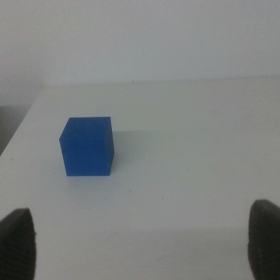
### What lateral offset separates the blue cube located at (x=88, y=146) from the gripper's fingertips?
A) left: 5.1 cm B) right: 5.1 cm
A) left: 5.1 cm

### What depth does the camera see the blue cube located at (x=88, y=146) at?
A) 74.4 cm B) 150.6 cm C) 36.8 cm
C) 36.8 cm

